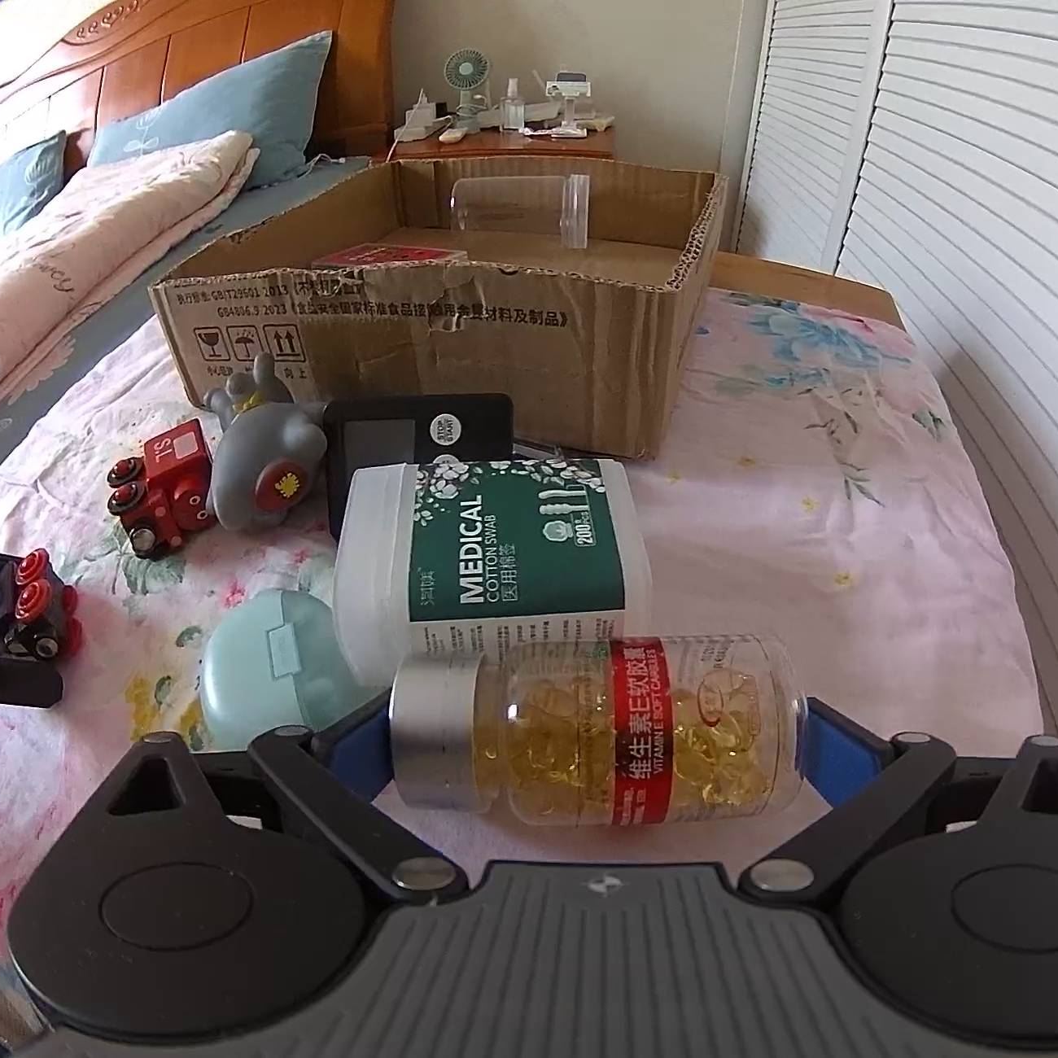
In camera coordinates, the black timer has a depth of 19.9 cm.
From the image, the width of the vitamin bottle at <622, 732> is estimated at 4.2 cm.
